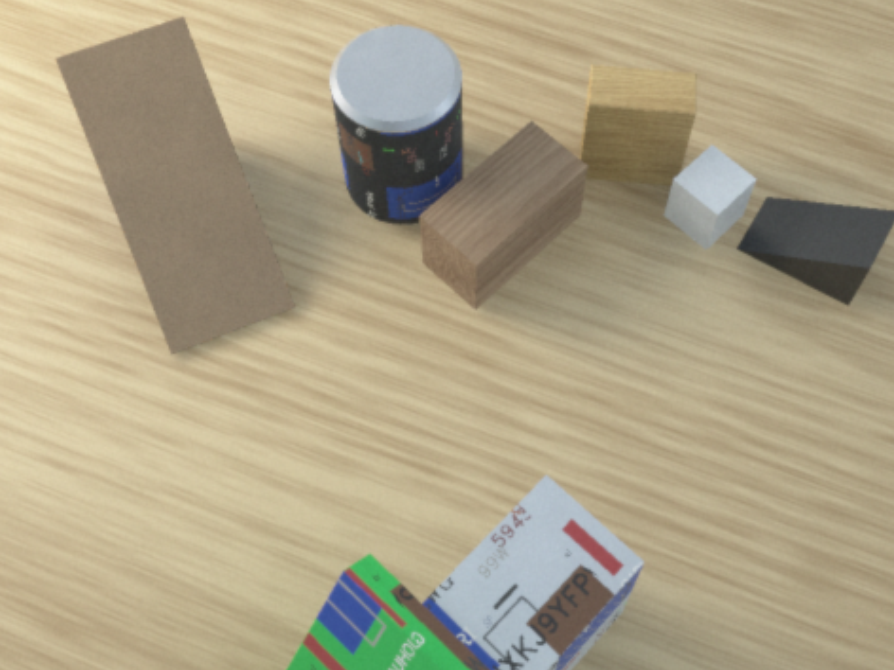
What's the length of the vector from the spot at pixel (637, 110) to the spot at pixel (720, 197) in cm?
About 7.3cm
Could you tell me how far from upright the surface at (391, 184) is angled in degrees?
About 0 degrees
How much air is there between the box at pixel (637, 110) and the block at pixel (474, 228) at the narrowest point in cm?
About 1.9cm
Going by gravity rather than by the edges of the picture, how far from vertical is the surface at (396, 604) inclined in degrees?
About 53 degrees
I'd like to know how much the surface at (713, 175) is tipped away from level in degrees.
About 0 degrees
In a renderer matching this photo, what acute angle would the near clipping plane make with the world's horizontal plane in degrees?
About 25 degrees
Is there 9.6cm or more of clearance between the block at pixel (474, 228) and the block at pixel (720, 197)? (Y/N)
N
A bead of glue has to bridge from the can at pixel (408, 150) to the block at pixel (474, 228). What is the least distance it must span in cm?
About 1.5cm
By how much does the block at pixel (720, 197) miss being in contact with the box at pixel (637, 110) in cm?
About 0.8cm
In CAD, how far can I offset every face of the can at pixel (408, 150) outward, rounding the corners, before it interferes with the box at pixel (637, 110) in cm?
About 7.3cm
